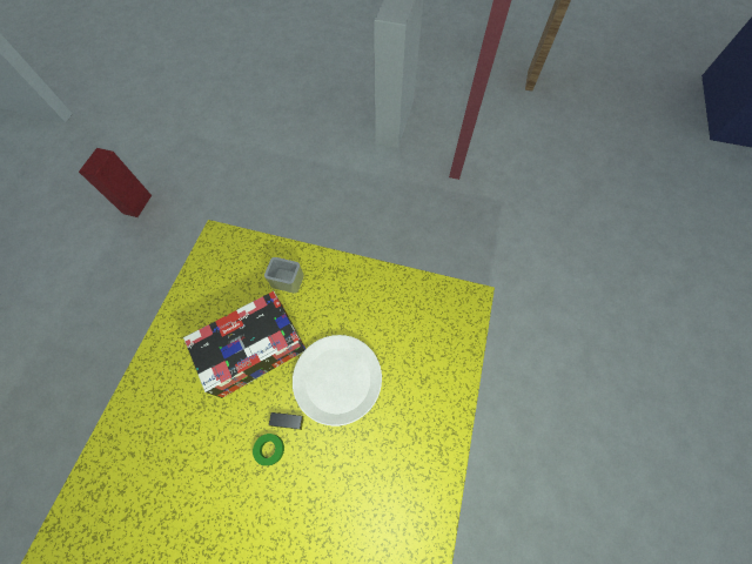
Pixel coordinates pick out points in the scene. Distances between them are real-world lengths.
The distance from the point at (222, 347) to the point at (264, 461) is 9.7 inches.
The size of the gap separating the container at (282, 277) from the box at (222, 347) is 1.4 inches.
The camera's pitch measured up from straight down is 25°.
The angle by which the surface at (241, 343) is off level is 0°.
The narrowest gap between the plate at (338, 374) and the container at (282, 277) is 5.7 inches.
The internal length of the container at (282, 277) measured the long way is 2.4 inches.
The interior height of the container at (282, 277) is 2.0 inches.
